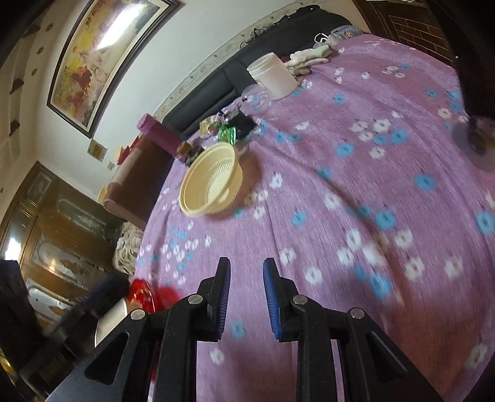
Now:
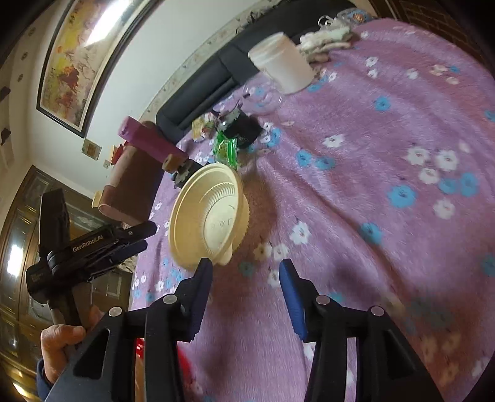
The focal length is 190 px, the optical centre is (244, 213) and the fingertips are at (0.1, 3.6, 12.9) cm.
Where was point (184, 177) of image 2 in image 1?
[193, 158]
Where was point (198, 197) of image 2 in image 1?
[204, 171]
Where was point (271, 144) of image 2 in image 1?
[261, 133]
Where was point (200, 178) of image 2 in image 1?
[207, 156]
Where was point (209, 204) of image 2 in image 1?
[212, 176]
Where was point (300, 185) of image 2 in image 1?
[277, 153]
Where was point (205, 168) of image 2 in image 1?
[212, 147]
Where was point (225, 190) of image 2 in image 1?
[225, 164]
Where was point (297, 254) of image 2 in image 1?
[274, 194]
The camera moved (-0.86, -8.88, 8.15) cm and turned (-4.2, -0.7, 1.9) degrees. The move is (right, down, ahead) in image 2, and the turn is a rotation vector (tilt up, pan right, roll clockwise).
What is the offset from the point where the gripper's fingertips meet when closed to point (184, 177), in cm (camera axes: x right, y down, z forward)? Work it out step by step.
Match in image 1: (193, 158)
Lens distortion: too large to triangulate
Depth by eye: about 32.6 cm
Right of the camera: about -10.8 cm
Down from the camera: about -6.4 cm
From the fingertips = (right, down, depth) - fingertips = (-10.8, -6.4, 32.6) - (0.1, 3.6, 12.9) = (-10.9, -10.0, 19.7) cm
Would the fingertips close on that exact spot? no
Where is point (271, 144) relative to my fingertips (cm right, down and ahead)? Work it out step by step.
Match in image 1: (261, 133)
Lens distortion: too large to triangulate
Depth by eye: about 26.5 cm
Right of the camera: about 4.0 cm
Down from the camera: about -10.2 cm
From the fingertips = (right, down, depth) - fingertips = (4.0, -10.2, 26.5) - (0.1, 3.6, 12.9) = (3.9, -13.8, 13.6) cm
Would the fingertips close on that exact spot? no
